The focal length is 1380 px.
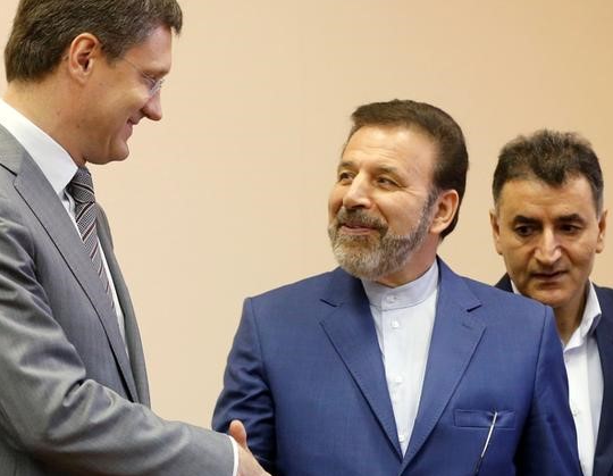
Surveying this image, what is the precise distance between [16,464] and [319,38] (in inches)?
108

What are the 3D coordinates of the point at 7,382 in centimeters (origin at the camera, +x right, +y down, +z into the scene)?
(-47, 23, 217)

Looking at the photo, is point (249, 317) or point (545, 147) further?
point (545, 147)

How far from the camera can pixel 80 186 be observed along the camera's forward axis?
2.53 metres

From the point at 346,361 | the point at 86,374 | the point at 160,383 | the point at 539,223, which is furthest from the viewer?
the point at 160,383

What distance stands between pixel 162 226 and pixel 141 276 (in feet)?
0.58

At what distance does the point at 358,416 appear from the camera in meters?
2.75

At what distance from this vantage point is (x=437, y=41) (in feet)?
16.3

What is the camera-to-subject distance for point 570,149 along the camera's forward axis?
3.51 meters

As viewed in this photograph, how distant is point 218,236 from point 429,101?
0.98 meters

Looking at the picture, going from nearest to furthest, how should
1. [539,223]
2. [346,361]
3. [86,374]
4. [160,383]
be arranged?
[86,374] → [346,361] → [539,223] → [160,383]

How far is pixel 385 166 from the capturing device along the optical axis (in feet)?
9.72

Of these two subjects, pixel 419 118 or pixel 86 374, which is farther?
pixel 419 118

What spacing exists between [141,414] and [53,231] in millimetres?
352

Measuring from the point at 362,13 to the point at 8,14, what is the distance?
4.21 feet

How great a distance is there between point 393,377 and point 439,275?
31 cm

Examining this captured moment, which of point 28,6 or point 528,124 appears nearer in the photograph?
point 28,6

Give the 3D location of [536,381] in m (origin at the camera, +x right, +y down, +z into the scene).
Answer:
(0.47, 0.29, 2.84)

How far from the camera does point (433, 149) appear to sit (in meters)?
3.05

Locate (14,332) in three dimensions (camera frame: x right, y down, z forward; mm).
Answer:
(-462, 149, 2168)

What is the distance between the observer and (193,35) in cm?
450

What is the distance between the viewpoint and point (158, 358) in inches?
172

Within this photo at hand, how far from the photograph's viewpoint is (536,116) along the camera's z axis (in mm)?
5112
